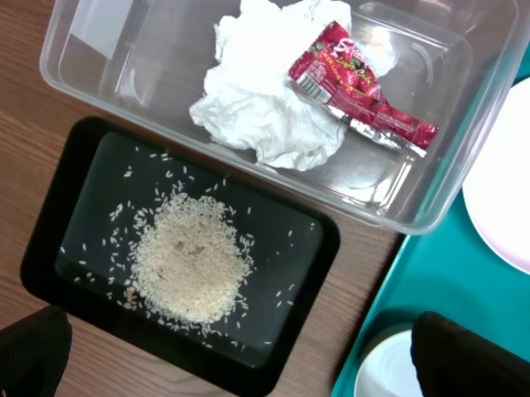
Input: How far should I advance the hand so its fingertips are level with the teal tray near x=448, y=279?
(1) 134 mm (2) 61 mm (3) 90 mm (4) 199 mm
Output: 4
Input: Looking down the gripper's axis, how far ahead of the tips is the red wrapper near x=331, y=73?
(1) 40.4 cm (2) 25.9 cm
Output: 2
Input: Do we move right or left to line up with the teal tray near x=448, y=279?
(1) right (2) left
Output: 1
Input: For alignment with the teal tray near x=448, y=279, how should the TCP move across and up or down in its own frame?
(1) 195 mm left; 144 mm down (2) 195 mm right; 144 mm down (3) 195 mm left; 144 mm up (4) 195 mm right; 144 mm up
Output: 2
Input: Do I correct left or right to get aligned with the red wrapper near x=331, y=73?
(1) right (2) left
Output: 1
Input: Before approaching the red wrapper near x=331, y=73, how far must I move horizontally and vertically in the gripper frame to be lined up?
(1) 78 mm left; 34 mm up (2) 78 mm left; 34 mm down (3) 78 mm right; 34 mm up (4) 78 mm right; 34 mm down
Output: 3
